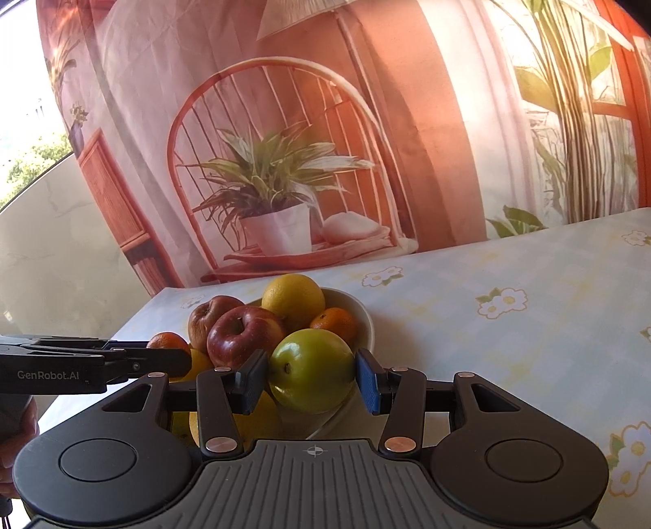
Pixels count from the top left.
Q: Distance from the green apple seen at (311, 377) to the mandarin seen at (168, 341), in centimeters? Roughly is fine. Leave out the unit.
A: 11
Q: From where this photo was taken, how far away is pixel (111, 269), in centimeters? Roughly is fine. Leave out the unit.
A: 87
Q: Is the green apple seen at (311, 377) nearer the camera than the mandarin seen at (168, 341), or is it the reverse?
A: green apple
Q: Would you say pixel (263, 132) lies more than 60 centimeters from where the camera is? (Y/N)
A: N
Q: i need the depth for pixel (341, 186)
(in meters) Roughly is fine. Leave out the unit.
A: 0.42
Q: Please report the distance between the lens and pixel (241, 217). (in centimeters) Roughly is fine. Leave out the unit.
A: 52
